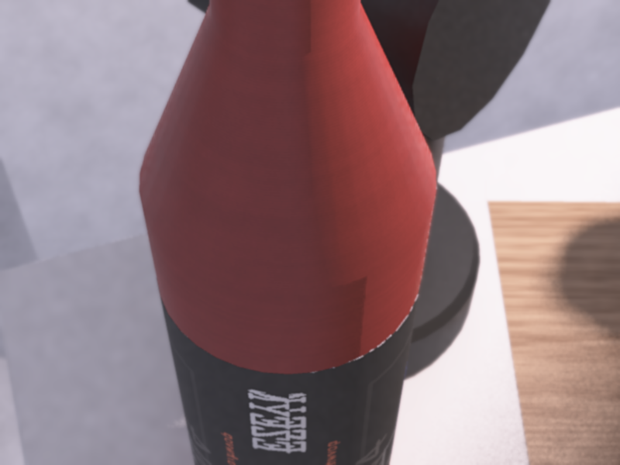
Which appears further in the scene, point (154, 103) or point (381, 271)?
point (154, 103)

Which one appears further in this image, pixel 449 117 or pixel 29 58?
pixel 29 58

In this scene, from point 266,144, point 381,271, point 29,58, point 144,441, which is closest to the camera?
point 266,144

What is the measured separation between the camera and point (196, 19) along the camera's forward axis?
0.788 metres

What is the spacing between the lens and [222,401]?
25.5cm

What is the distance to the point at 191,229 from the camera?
0.208m

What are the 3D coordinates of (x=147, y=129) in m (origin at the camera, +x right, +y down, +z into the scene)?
(-0.155, -0.099, 0.861)

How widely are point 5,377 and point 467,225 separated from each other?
2.968ft

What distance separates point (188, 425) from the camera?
0.301 meters

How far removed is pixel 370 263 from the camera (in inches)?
8.26

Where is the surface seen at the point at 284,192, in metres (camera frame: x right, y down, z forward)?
(-0.006, -0.009, 0.196)

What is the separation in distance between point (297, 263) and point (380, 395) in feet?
0.255

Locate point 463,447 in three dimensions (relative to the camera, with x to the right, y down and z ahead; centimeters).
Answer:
(6.5, 9.2, 38.5)

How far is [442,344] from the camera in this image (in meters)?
0.402

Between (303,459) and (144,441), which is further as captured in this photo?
(144,441)

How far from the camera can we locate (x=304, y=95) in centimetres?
18.6

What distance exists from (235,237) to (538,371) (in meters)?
0.246

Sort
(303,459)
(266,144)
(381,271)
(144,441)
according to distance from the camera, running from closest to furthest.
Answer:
(266,144) < (381,271) < (303,459) < (144,441)

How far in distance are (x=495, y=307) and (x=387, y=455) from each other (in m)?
0.139

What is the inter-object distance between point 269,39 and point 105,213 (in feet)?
2.536

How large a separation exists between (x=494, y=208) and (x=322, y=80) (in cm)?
30.1

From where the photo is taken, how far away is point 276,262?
0.204m

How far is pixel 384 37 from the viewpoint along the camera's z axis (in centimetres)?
25.5
